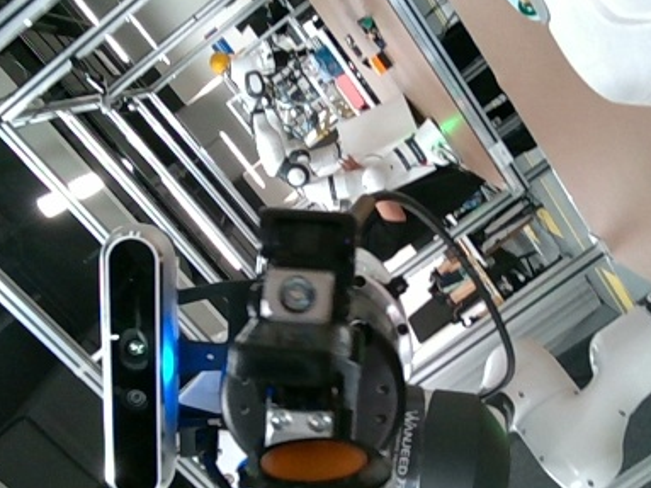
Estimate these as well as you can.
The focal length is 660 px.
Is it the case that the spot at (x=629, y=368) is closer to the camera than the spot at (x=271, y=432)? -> No.
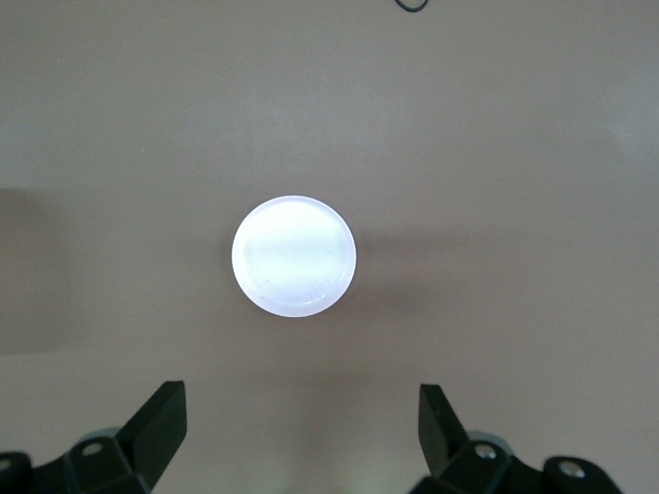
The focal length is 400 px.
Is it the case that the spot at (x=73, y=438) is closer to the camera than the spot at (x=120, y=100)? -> No.
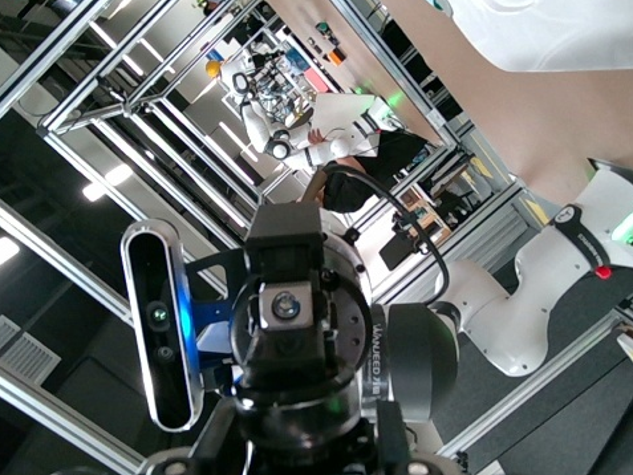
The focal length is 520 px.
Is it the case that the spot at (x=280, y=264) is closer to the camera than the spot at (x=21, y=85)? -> Yes.
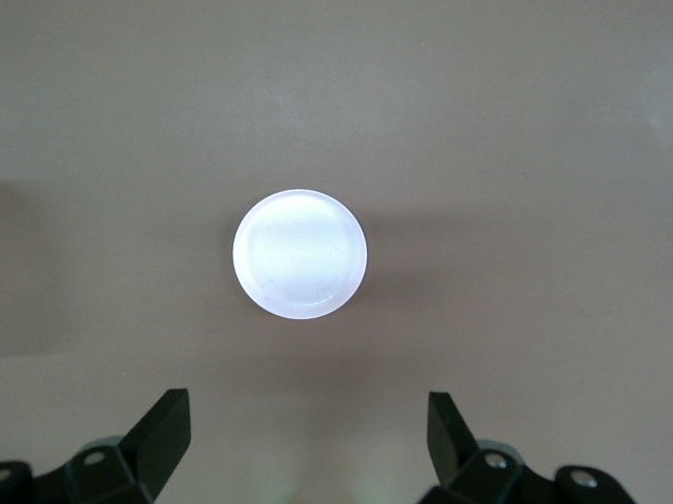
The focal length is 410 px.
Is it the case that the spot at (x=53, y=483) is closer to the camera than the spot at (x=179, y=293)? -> Yes.
